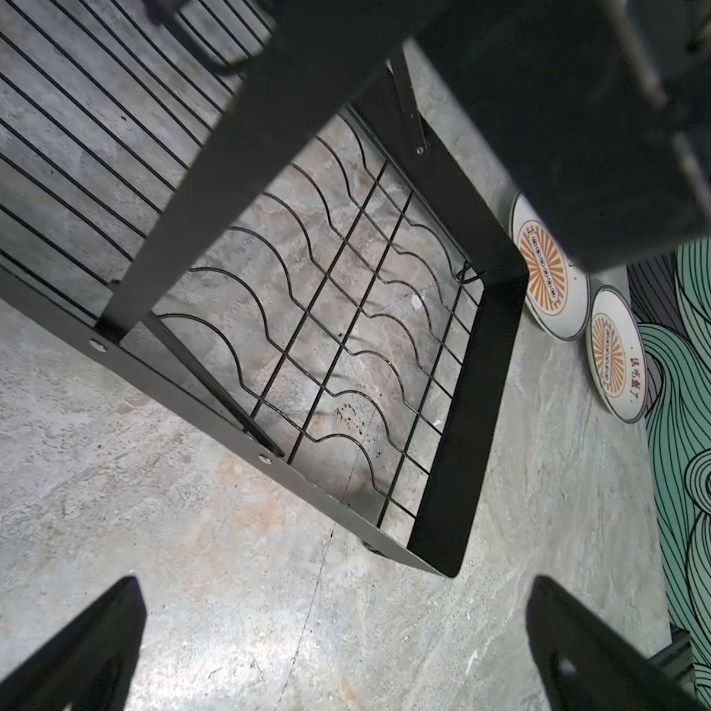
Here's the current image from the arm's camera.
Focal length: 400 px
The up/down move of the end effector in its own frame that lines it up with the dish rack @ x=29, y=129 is 10 centimeters up.
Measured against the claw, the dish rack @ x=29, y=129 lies left.
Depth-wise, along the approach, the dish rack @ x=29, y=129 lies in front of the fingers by 19 centimeters.
